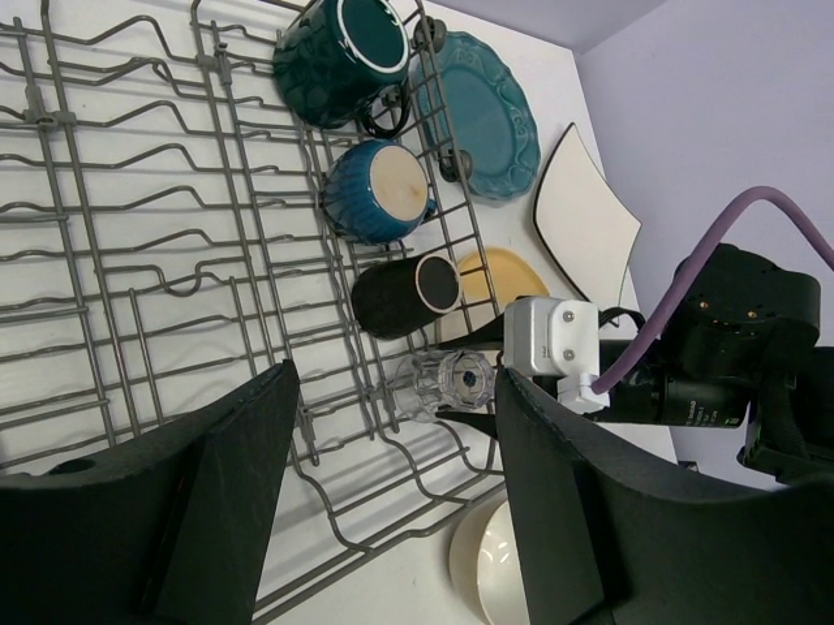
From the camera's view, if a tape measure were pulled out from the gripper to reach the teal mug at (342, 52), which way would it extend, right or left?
Left.

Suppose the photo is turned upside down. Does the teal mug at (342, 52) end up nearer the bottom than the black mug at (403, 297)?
Yes.

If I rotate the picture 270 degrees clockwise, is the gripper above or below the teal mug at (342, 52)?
Above.

